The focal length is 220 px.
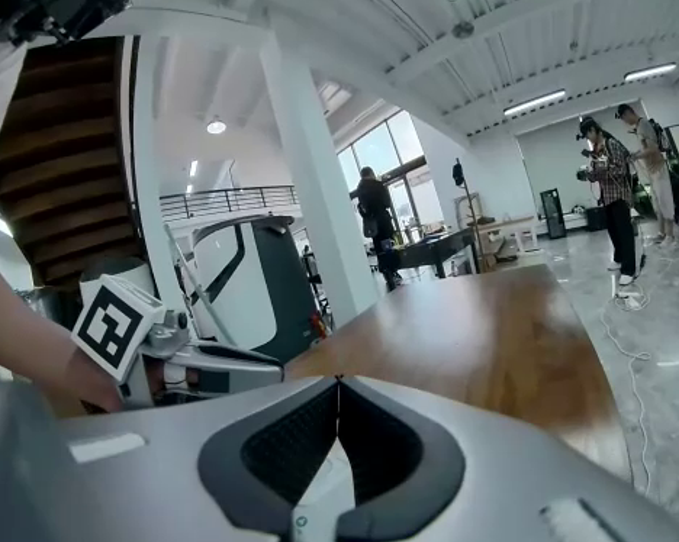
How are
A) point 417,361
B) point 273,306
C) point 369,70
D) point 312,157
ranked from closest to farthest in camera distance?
point 417,361, point 312,157, point 273,306, point 369,70

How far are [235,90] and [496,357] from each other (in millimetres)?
6195

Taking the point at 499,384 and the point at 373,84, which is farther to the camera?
the point at 373,84

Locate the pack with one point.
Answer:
(315, 503)

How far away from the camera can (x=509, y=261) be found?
10.413 ft

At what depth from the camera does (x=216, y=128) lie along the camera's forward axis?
4.81 m

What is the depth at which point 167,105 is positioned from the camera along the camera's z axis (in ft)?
11.34

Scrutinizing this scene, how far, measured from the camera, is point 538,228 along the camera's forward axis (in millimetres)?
3947

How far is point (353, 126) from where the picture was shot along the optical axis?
6.36 meters

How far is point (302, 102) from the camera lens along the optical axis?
1.14m

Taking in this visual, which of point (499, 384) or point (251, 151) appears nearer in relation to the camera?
point (499, 384)

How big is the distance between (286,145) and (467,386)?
146.2 centimetres

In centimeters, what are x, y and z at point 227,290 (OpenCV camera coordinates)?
(-67.4, 11.8, 123.1)

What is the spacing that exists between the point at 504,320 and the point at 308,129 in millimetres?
1299

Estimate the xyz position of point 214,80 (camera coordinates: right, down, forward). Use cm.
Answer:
(-262.1, -399.4, 334.5)

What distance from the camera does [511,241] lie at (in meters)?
4.09

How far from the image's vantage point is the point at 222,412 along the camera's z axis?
0.243ft

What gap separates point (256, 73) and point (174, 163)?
11.237 feet
